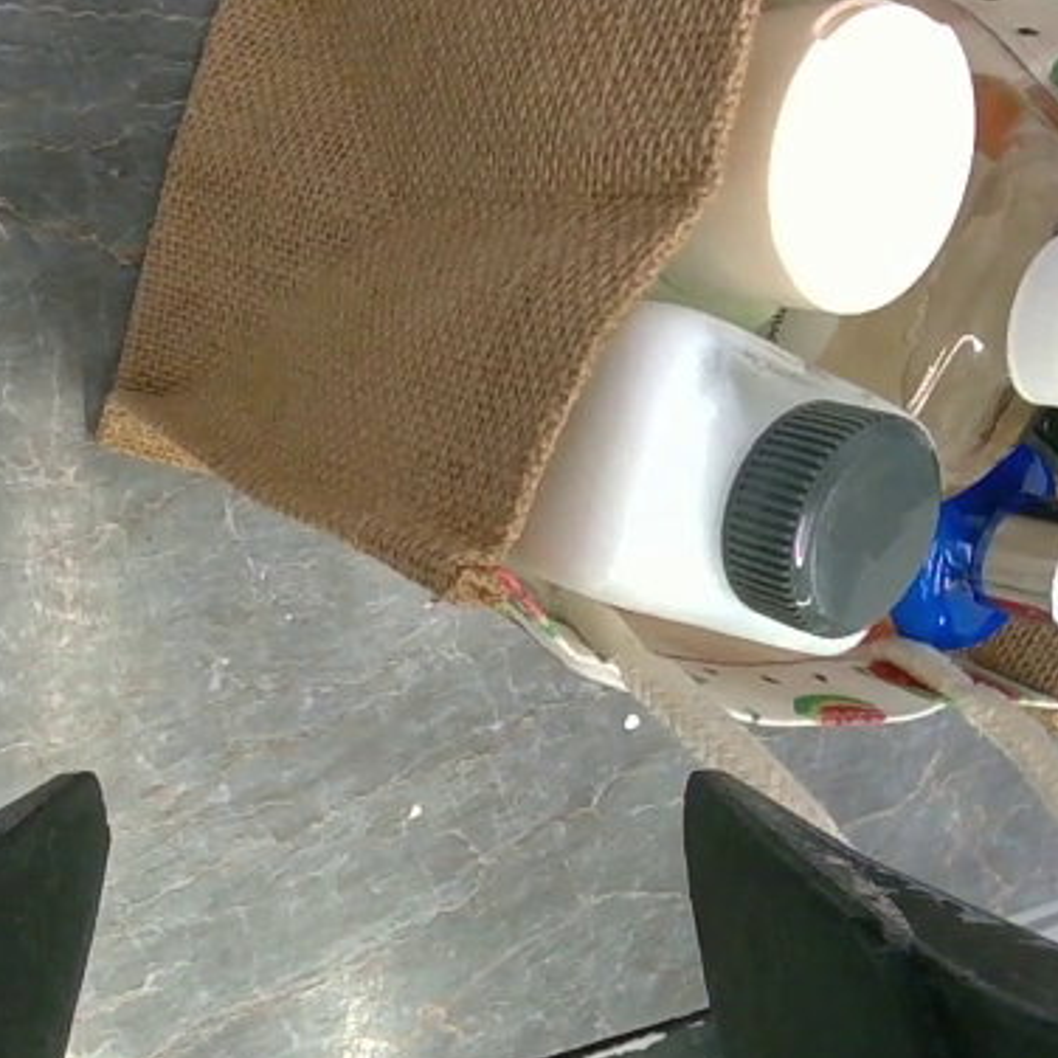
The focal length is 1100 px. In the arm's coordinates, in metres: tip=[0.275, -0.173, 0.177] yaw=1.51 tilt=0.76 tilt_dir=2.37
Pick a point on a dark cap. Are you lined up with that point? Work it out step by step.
Dark cap: at (828, 527)
Going straight down, the gripper lands at: (51, 543)
Gap right in the image: about 0.065 m
Gap up in the image: about 0.031 m
Image right, in the arm's axes = (cos(yaw), sin(yaw)) = (cos(1.51), sin(1.51)) = (0.061, 0.998)
Image up, in the arm's axes = (-sin(yaw), cos(yaw)) = (-0.998, 0.061)
Move = gap right * image right + gap up * image up = 0.065 * (0.061, 0.998) + 0.031 * (-0.998, 0.061) = (-0.027, 0.067) m
Target = tip + move = (0.275, -0.173) + (-0.027, 0.067) = (0.248, -0.106) m
Length of the move = sqrt((-0.027)^2 + 0.067^2) = 0.072 m
Lined up (within 0.02 m)? 0.072 >= 0.02, so no
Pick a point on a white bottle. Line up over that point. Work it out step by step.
White bottle: at (730, 491)
Going straight down, the gripper lands at: (51, 543)
Gap right in the image: about 0.058 m
Gap up in the image: about 0.035 m
Image right, in the arm's axes = (cos(yaw), sin(yaw)) = (cos(1.51), sin(1.51)) = (0.061, 0.998)
Image up, in the arm's axes = (-sin(yaw), cos(yaw)) = (-0.998, 0.061)
Move = gap right * image right + gap up * image up = 0.058 * (0.061, 0.998) + 0.035 * (-0.998, 0.061) = (-0.031, 0.060) m
Target = tip + move = (0.275, -0.173) + (-0.031, 0.060) = (0.244, -0.113) m
Length of the move = sqrt((-0.031)^2 + 0.060^2) = 0.068 m
Lined up already (within 0.02 m)? 0.068 >= 0.02, so no
